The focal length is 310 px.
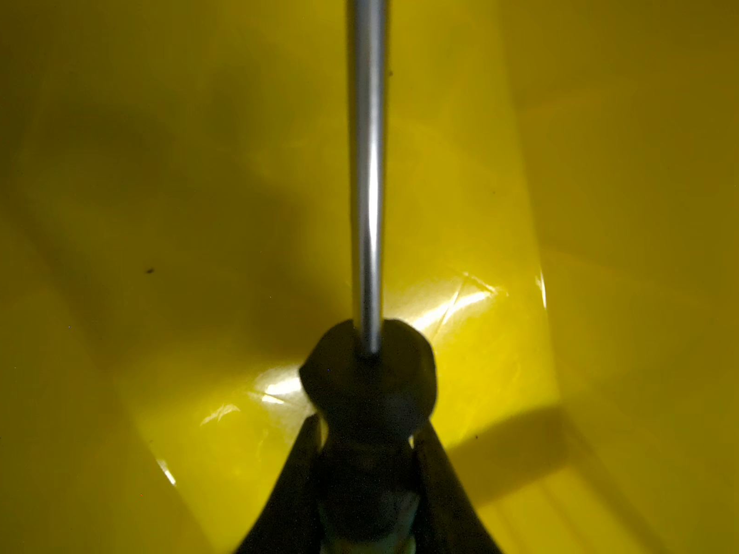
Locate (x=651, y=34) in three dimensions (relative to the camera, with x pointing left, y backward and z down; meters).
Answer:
(-0.055, -0.058, -0.044)

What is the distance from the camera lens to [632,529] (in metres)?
0.120

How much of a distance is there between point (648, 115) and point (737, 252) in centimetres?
3.1

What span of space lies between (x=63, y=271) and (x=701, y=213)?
6.42 inches

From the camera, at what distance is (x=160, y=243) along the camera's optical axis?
9.8cm

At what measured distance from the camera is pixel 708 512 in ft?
0.278

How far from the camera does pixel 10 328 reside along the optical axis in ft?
0.275

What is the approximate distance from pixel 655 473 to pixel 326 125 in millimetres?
148

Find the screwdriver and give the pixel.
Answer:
[368,192]

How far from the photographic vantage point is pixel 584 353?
0.370 ft

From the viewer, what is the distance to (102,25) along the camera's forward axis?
80 mm

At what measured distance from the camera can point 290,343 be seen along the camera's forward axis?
4.49 inches

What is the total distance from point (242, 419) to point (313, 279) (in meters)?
0.058

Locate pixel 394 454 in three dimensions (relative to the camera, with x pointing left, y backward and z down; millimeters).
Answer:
(-6, -72, 37)

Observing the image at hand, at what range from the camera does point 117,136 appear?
88mm

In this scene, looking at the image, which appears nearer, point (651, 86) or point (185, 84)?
point (651, 86)

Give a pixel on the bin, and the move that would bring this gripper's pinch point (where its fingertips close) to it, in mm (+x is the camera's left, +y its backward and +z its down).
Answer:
[655, 192], offset (-64, 27, -65)

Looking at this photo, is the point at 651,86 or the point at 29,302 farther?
the point at 29,302

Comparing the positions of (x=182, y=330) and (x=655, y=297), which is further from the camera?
(x=182, y=330)
